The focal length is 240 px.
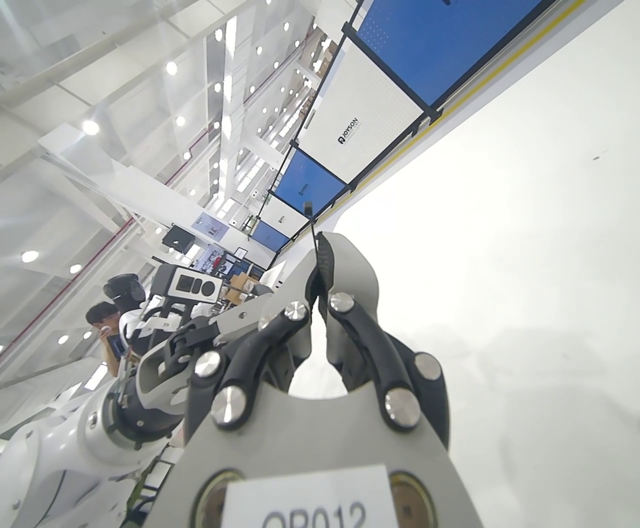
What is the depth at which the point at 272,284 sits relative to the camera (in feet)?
5.19

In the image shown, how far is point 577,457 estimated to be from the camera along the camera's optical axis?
0.352 ft

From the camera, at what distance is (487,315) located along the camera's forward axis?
181 millimetres

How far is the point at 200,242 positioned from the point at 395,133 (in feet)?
16.37

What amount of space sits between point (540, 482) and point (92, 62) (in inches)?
295.64

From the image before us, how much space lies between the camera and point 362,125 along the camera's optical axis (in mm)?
2505

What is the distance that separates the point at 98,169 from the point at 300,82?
593.0cm

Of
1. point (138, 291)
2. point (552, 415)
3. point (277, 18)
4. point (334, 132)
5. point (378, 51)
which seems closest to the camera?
point (552, 415)

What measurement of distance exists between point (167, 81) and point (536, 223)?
25.681ft

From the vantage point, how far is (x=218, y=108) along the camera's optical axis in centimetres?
694.4

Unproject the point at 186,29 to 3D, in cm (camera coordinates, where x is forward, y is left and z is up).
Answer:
(514.7, 318.6, 518.3)

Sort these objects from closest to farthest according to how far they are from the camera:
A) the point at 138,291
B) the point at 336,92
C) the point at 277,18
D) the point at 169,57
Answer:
the point at 138,291 → the point at 336,92 → the point at 169,57 → the point at 277,18

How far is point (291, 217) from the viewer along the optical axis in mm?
4608

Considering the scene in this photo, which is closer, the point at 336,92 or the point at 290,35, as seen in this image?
the point at 336,92

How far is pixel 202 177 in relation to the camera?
686.5cm

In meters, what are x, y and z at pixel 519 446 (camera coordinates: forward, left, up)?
(0.126, -0.111, -0.109)

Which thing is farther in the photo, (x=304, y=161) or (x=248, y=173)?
(x=248, y=173)

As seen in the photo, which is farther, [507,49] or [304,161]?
[304,161]

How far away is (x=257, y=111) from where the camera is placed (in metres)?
6.77

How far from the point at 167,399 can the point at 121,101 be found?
7274 mm

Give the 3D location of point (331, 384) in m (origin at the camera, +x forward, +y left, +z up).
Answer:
(0.301, -0.012, -0.177)

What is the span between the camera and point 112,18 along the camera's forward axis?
4355mm

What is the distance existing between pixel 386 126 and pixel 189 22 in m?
6.19
